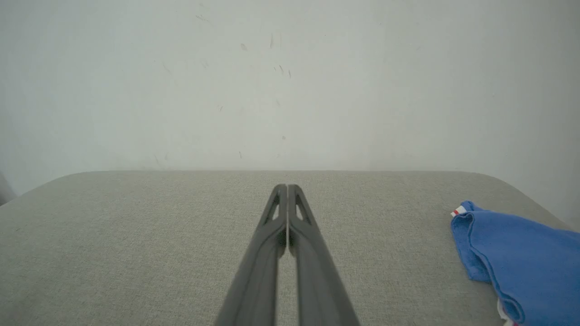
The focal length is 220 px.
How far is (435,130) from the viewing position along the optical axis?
1.674ft

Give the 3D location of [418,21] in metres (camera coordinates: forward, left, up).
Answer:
(0.411, -0.248, 0.268)

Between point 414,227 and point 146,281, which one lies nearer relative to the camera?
point 146,281

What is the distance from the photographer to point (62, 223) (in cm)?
34.1

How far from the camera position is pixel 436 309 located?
0.199 metres

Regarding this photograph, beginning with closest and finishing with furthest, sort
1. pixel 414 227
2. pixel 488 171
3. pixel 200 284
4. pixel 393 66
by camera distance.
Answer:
pixel 200 284, pixel 414 227, pixel 393 66, pixel 488 171

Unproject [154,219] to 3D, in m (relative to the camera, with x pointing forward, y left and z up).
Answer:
(0.339, 0.205, -0.088)

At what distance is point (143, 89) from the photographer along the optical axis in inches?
22.09

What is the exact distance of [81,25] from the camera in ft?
1.655

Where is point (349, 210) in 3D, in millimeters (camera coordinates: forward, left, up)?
(325, -89, -71)

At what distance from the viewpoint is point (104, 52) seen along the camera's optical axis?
52.9cm

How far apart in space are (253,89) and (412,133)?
1.270 ft

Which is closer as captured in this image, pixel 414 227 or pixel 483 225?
pixel 483 225

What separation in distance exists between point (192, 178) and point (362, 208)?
33.6cm

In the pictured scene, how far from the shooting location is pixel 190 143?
61.8cm

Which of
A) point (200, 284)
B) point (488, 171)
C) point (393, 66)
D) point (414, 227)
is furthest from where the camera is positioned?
point (488, 171)

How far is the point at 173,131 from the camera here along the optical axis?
0.608 metres

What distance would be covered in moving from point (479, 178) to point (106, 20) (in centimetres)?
85.1

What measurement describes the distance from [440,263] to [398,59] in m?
0.386

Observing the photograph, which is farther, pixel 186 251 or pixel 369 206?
pixel 369 206

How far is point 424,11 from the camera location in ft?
1.324

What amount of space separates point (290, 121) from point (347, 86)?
154mm

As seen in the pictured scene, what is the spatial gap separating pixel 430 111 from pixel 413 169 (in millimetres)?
150
